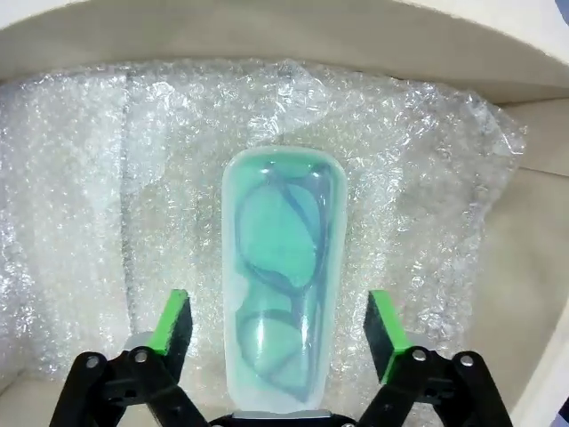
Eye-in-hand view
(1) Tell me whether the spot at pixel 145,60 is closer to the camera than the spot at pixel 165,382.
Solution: No.
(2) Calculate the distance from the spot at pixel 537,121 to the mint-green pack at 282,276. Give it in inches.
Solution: ~6.3 inches
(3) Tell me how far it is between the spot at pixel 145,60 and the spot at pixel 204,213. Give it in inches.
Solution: Approximately 3.7 inches.
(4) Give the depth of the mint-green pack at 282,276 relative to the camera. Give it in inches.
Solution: Approximately 6.6 inches.
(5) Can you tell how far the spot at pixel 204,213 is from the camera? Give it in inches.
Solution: 7.0 inches.
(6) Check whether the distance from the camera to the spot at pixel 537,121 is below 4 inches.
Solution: No.
